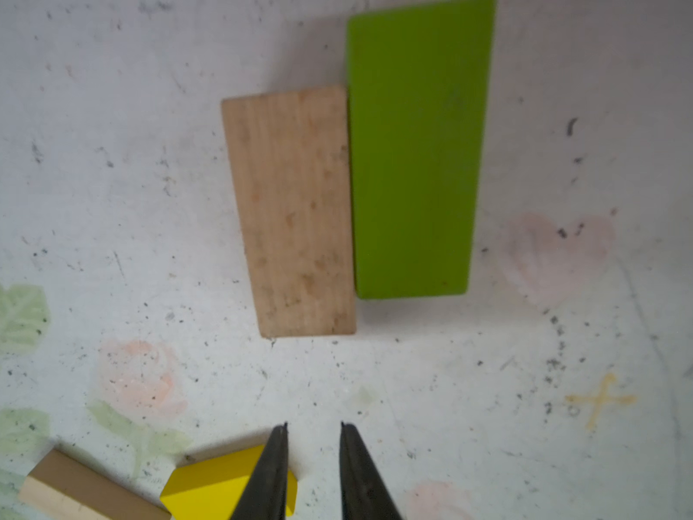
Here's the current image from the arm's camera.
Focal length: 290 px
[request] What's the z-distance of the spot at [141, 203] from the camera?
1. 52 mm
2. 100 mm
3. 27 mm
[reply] 2
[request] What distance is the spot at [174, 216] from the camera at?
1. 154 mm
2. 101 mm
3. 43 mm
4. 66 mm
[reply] 2
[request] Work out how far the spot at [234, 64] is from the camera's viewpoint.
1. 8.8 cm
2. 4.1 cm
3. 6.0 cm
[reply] 1
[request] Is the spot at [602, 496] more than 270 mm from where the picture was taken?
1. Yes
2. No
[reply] 2
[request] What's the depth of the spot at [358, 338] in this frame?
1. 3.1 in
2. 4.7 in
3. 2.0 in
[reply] 2
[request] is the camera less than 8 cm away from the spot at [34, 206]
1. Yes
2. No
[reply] 2
